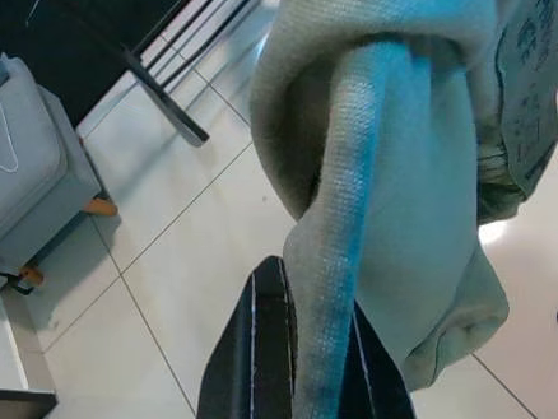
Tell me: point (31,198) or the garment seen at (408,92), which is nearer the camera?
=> garment seen at (408,92)
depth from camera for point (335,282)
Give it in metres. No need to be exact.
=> 0.07
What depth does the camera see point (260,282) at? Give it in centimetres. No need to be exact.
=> 9
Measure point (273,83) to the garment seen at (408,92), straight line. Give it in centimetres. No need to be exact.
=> 2
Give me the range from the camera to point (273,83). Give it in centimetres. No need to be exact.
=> 8
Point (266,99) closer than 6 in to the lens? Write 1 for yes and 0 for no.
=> 1
